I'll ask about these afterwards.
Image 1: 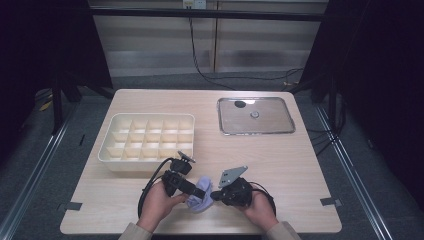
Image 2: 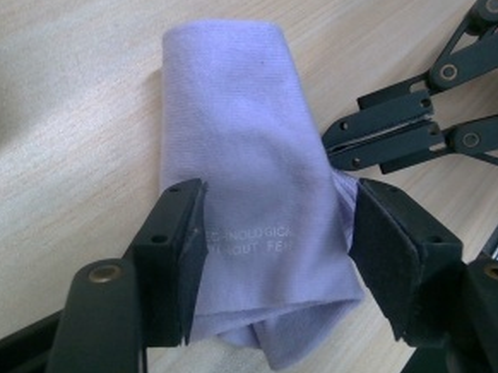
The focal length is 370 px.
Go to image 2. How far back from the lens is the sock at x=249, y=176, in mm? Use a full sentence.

The sock at x=249, y=176 sits 94mm from the camera.

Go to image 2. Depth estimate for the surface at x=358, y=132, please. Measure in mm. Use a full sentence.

The depth of the surface at x=358, y=132 is 130mm.

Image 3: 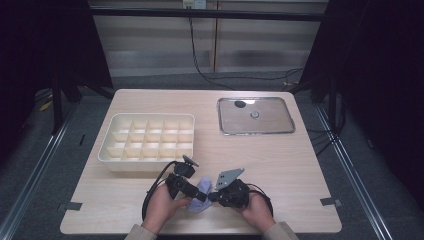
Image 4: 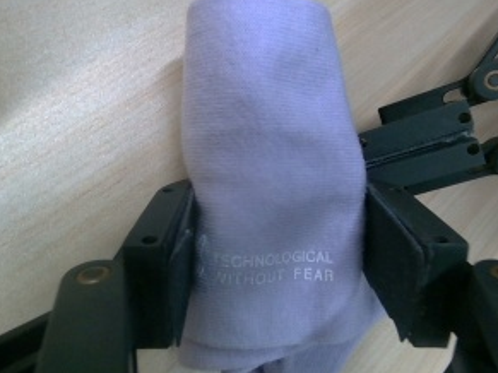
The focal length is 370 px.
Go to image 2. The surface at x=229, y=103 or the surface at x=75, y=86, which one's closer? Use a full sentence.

Of the surface at x=75, y=86 and the surface at x=229, y=103, the camera is closer to the surface at x=229, y=103.

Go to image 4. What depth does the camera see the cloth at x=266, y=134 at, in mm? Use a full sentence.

The depth of the cloth at x=266, y=134 is 76mm.

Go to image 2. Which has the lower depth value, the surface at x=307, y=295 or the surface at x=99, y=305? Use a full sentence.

Of the surface at x=307, y=295 and the surface at x=99, y=305, nearest the camera position is the surface at x=99, y=305.

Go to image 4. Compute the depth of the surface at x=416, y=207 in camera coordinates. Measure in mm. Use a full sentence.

The surface at x=416, y=207 has a depth from the camera of 80mm.

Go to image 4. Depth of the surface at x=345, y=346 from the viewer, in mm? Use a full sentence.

The range from the camera to the surface at x=345, y=346 is 92mm.

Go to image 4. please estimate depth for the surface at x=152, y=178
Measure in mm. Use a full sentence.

The camera is separated from the surface at x=152, y=178 by 104mm.

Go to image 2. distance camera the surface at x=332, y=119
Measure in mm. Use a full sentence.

From the lens, the surface at x=332, y=119 is about 157mm away.

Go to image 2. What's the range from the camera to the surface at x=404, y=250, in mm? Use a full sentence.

The estimated depth of the surface at x=404, y=250 from the camera is 71mm.

